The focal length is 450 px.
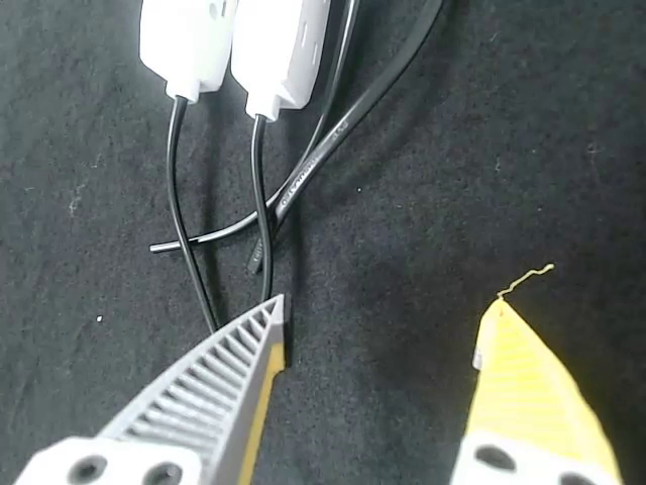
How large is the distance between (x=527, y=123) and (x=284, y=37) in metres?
0.082

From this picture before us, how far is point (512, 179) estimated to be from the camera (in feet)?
0.462

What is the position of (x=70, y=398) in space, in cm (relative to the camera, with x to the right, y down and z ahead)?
(-10.7, 6.6, 19.4)

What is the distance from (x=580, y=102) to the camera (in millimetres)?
137

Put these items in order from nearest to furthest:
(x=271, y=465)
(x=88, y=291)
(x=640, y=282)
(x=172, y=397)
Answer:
1. (x=172, y=397)
2. (x=640, y=282)
3. (x=271, y=465)
4. (x=88, y=291)

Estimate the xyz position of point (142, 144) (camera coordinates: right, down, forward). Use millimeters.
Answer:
(-78, -43, 200)

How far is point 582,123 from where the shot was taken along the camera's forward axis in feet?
0.447

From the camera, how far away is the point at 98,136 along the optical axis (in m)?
0.211

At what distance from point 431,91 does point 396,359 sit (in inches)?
3.53

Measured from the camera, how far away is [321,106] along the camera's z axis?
0.551 ft

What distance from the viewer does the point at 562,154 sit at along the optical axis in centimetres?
13.7

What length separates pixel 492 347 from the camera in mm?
109

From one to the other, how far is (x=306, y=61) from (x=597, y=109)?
93 mm

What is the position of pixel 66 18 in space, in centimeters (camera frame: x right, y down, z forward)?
(-13.1, -11.5, 23.4)

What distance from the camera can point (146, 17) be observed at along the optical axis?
16.3 centimetres

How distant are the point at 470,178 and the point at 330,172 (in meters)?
0.048

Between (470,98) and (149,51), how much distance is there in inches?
4.49

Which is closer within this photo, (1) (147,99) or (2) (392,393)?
(2) (392,393)

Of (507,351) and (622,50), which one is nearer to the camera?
(507,351)

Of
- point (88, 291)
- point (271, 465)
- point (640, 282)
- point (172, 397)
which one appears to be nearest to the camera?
point (172, 397)

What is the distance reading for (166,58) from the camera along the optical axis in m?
0.165

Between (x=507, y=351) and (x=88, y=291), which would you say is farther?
(x=88, y=291)

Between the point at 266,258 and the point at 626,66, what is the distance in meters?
0.126
